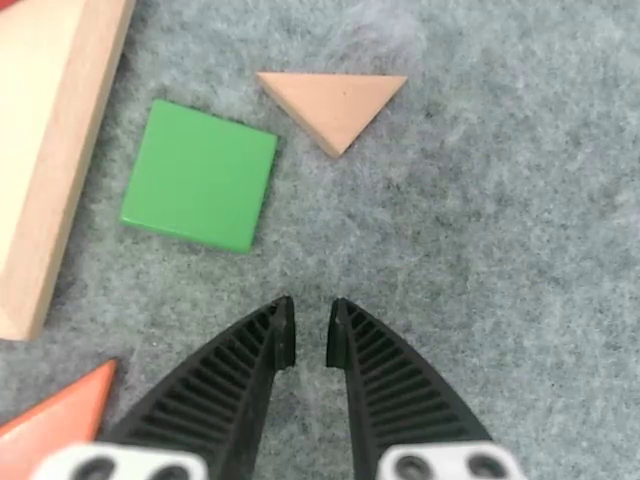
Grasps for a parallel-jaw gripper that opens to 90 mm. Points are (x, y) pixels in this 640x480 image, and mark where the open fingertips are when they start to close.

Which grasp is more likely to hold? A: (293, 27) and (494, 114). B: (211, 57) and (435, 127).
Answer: B

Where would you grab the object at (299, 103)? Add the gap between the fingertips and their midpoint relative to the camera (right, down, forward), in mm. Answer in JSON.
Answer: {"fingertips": [[329, 44], [344, 195]], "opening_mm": 47, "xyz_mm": [2, -37, 138]}

